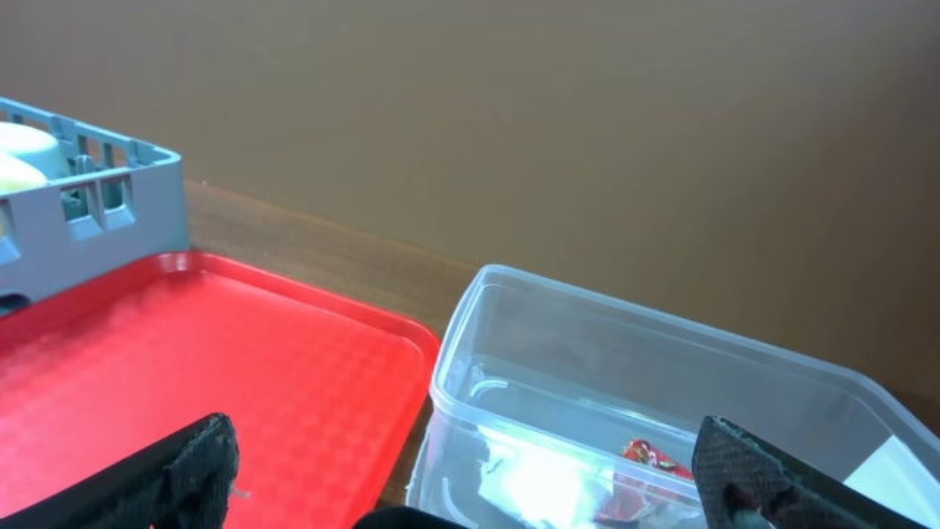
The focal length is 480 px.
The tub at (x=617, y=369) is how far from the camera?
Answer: 39.1 centimeters
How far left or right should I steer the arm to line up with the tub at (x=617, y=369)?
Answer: right 12.3 centimeters
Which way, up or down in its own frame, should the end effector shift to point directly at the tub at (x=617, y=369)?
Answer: down
